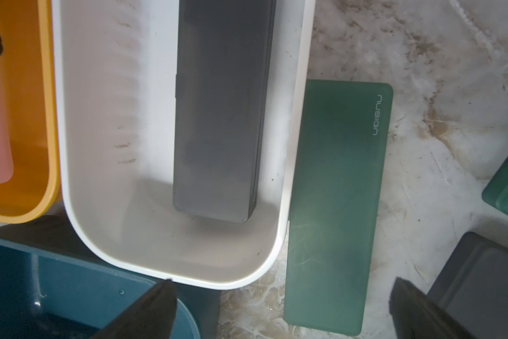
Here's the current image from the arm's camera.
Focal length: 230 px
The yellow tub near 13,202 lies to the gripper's left.
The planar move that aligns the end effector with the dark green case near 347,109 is 2 in right and 2 in up.
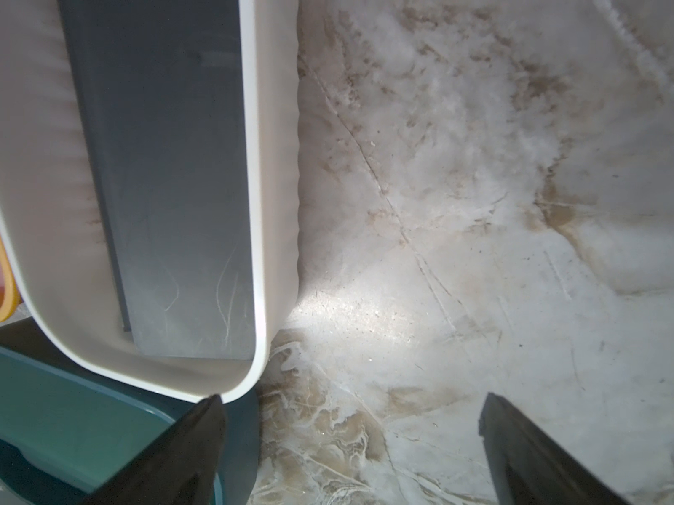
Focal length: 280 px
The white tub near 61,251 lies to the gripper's left.
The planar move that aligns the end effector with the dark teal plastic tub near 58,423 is 8 in left and 4 in down.
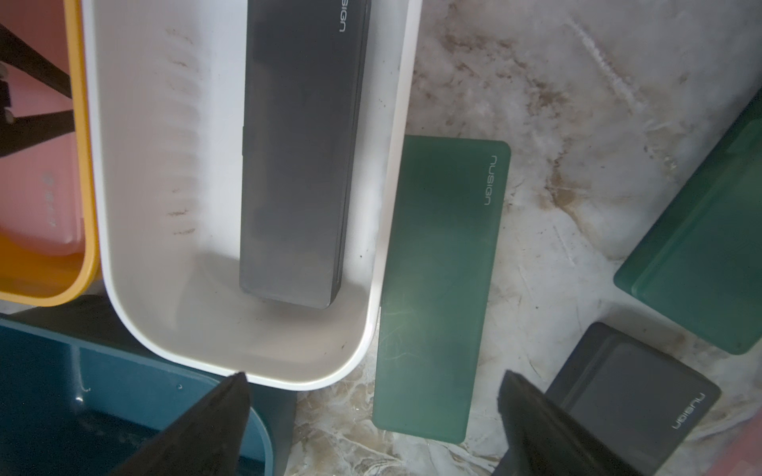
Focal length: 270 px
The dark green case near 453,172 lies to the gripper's right.
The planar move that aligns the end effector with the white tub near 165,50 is 5 in left and 4 in up.
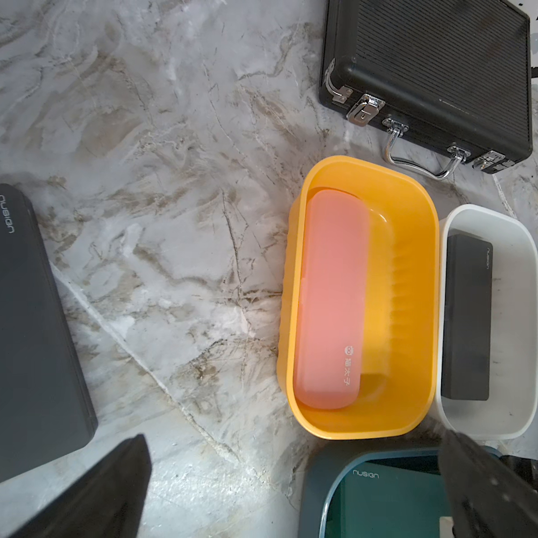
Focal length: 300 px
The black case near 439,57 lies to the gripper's right.
